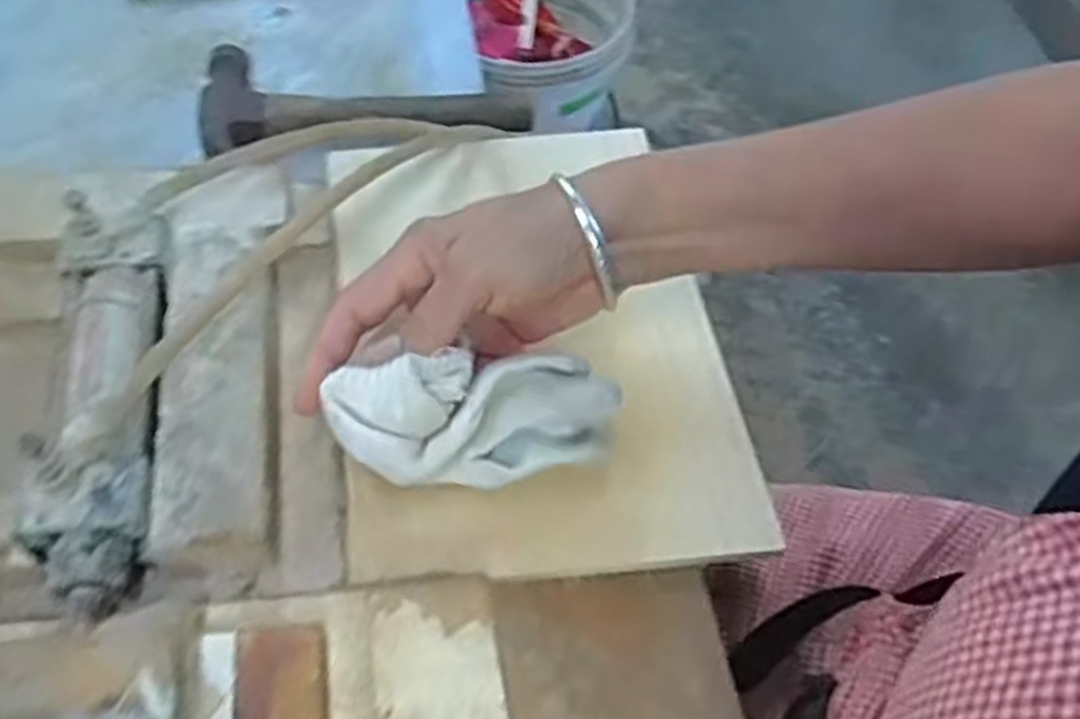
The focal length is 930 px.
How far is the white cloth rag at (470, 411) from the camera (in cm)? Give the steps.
Edge pixels: (321, 413), (613, 426)
Real size across the view ≈ 11.3 cm
Apparent size = √((613 - 321)² + (426 - 413)²) = 292 px
Depth = focal length × real size / apparent size = 930 × 11.3 / 292 = 36.0 cm
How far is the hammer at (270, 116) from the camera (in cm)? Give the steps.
Edge pixels: (196, 129), (527, 104)
Real size across the view ≈ 19.4 cm
Apparent size = √((527 - 196)² + (129 - 104)²) = 332 px
Depth = focal length × real size / apparent size = 930 × 19.4 / 332 = 54.3 cm
